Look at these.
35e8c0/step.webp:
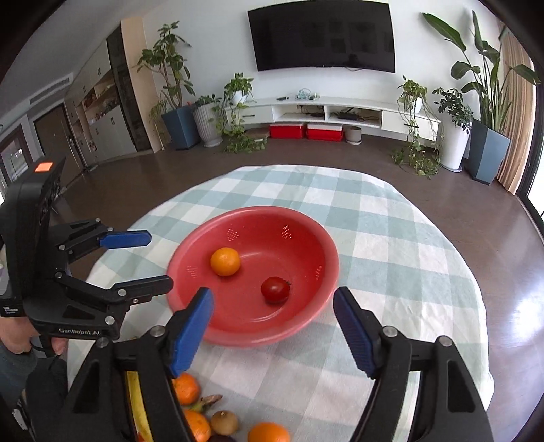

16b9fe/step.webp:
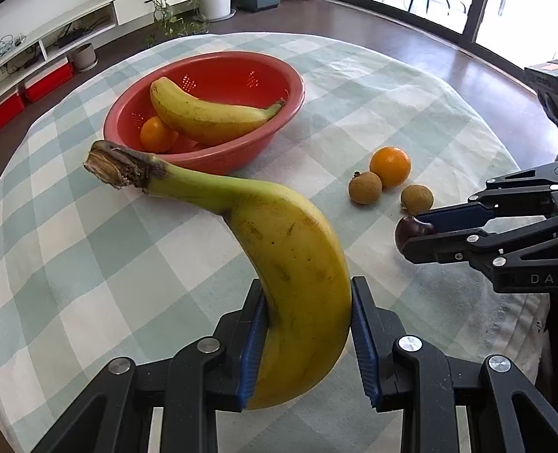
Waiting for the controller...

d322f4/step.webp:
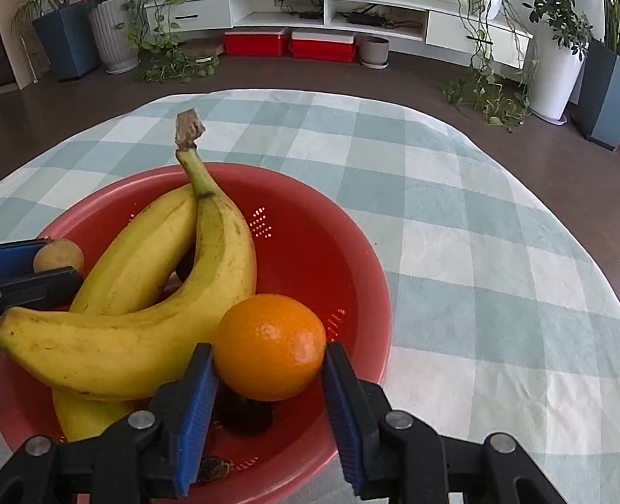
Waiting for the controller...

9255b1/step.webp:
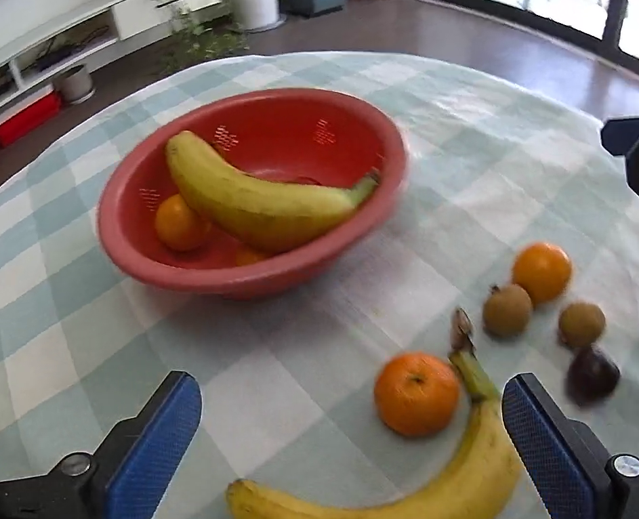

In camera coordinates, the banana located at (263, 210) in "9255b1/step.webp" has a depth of 20.7 centimetres.
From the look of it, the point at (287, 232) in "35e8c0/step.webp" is 28.5 centimetres from the camera.
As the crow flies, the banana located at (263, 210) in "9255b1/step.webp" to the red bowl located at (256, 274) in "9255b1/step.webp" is 3.8 centimetres.
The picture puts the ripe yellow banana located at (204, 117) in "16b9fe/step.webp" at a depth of 22.3 centimetres.
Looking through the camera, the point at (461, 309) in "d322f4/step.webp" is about 21.1 centimetres away.
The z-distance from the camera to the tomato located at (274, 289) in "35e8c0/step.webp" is 23.0 centimetres.
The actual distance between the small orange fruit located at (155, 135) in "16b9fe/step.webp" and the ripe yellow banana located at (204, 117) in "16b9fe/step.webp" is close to 7.7 centimetres.
